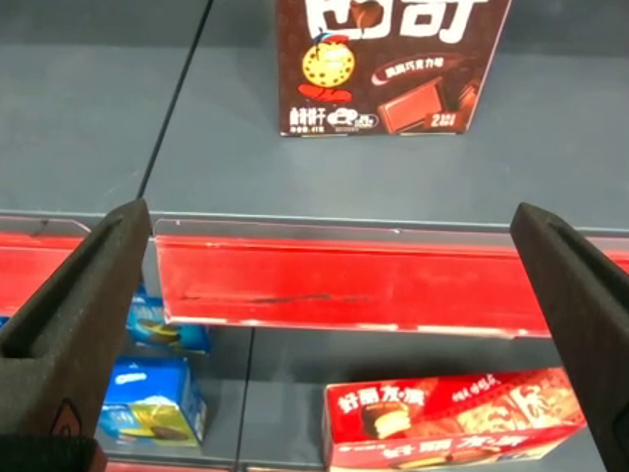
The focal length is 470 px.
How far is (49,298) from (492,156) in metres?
0.197

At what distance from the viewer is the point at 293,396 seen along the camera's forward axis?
57.8cm

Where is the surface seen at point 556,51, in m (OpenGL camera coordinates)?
(0.139, 0.106, -0.273)

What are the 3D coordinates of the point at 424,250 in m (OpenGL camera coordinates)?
(0.046, -0.006, -0.198)

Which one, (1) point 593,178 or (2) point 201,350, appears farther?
(2) point 201,350

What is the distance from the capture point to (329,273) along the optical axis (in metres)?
0.202

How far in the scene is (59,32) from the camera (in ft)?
0.942

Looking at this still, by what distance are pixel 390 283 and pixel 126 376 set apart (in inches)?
13.17

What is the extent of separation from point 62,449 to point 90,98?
0.768ft

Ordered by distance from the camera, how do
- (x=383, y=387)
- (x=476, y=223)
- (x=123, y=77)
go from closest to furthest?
(x=476, y=223) < (x=123, y=77) < (x=383, y=387)

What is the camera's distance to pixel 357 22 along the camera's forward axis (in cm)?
18.5

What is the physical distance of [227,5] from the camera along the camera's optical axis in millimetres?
306

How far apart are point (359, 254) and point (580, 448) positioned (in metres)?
0.486

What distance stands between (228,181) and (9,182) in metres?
0.102

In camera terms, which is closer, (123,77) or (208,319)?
(208,319)

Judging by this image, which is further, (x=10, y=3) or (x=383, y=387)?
(x=383, y=387)

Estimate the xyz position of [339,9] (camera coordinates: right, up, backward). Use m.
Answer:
(0.010, 0.088, -0.181)

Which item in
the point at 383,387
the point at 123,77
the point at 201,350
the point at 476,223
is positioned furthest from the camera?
the point at 201,350

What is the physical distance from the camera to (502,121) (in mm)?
237

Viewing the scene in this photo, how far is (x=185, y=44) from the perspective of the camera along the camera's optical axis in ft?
0.921

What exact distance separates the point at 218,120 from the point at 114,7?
0.139m

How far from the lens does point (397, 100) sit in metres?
0.214

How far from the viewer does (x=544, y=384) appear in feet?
1.544
